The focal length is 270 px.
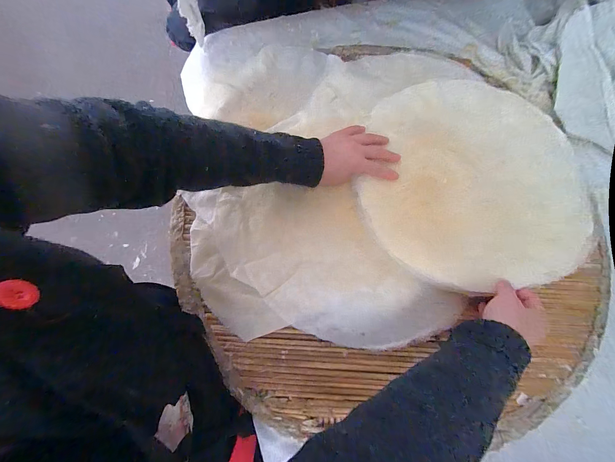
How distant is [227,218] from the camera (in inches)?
16.42

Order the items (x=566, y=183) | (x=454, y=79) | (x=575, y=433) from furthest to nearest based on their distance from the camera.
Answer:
(x=454, y=79), (x=566, y=183), (x=575, y=433)

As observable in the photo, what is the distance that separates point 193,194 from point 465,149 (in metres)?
0.460

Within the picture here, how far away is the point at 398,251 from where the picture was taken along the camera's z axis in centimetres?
40.5

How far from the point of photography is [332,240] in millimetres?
413

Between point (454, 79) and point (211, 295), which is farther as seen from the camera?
point (454, 79)

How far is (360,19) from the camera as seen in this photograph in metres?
0.547

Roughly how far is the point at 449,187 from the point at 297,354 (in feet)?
1.159

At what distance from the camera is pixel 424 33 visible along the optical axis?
542 mm

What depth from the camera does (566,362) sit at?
0.371m

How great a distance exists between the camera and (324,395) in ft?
1.207

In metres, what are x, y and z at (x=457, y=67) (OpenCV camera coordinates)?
(0.286, -0.311, 0.506)

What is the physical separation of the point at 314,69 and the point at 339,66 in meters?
0.046

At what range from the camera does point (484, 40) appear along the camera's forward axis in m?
0.535

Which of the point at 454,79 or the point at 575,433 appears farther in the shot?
the point at 454,79

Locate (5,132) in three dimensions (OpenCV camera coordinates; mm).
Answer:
(-230, -75, 203)

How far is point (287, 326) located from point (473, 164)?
1.319 feet

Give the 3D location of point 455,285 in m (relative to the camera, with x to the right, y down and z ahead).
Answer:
(0.211, 0.078, 0.378)

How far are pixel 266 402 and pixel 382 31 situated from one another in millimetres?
701

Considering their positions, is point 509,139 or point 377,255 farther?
point 509,139

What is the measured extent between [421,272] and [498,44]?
50.1 cm

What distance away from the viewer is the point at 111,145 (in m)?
0.256

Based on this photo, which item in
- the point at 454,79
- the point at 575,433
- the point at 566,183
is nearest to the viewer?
the point at 575,433
